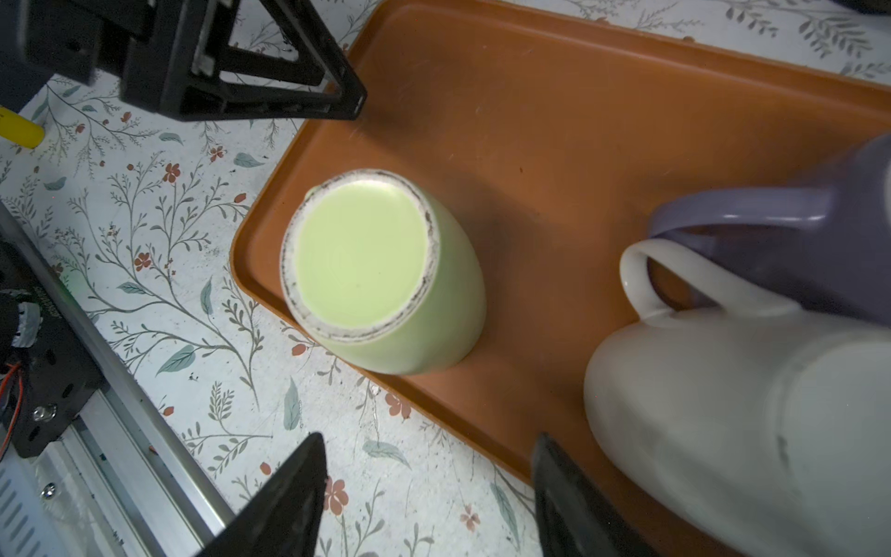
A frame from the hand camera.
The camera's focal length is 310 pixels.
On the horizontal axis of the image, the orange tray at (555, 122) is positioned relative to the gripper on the right.
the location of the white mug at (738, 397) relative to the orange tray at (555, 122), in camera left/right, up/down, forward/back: 3mm right, 130mm down and 125mm back
